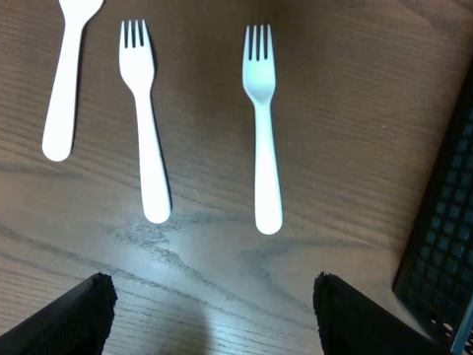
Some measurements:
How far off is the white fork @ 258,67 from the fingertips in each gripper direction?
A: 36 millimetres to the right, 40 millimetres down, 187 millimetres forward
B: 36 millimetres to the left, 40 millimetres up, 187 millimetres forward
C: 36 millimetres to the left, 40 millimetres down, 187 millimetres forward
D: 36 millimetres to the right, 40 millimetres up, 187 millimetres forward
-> D
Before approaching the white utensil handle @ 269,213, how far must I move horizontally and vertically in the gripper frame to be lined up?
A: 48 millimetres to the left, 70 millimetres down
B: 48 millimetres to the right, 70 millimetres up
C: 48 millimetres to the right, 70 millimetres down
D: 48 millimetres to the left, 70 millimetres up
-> C
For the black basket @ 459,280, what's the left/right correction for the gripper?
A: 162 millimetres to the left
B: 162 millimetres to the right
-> B
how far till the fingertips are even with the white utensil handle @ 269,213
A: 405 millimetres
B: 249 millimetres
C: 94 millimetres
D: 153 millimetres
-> D
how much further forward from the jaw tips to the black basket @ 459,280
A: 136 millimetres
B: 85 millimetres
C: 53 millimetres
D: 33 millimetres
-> B
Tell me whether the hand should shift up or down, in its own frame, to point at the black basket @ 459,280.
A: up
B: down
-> B
